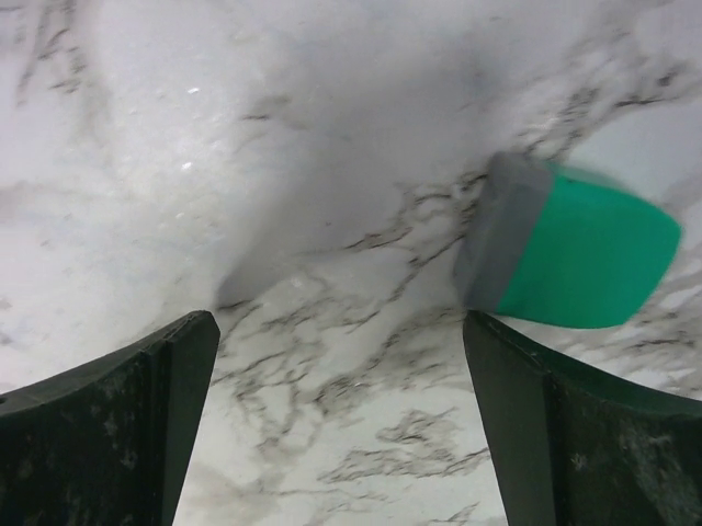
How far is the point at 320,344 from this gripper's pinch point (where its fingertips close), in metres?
0.018

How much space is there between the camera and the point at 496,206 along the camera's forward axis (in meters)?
0.121

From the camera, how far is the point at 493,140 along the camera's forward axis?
0.123 meters

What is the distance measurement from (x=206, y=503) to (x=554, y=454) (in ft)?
0.642

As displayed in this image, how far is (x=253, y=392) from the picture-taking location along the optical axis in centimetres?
17.7

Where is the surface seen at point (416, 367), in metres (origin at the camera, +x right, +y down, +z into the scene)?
(0.024, 0.039, 0.164)

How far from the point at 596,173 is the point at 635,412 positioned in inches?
3.40

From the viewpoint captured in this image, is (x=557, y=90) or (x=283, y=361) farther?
(x=283, y=361)

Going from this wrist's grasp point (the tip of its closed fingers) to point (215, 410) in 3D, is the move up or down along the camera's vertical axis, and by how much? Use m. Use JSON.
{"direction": "down", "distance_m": 0.043}

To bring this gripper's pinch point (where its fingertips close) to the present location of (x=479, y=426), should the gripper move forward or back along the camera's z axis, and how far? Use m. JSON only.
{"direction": "forward", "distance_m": 0.028}

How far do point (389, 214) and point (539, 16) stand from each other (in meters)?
0.065

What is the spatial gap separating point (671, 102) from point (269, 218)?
0.120 meters

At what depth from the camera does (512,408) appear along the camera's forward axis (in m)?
0.103

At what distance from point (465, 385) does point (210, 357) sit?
0.314 ft

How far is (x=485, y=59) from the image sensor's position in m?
0.113

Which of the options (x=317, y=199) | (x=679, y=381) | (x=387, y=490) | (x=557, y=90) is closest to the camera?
(x=557, y=90)

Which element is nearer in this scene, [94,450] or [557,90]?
[94,450]

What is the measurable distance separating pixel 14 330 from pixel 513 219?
0.630 ft

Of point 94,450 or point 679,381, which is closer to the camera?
point 94,450

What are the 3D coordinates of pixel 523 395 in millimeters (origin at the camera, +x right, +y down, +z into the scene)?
(38, 29, 97)

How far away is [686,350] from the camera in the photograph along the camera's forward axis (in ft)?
0.498

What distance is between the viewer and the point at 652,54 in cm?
11.0

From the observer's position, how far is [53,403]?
7.2 centimetres

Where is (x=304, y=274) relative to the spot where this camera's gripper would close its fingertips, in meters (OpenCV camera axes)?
(-0.011, -0.017, -0.001)

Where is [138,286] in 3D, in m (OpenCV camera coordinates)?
(-0.079, 0.007, 0.156)

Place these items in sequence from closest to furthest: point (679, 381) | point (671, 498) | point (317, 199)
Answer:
point (671, 498) → point (317, 199) → point (679, 381)

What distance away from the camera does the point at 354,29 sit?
0.368 ft
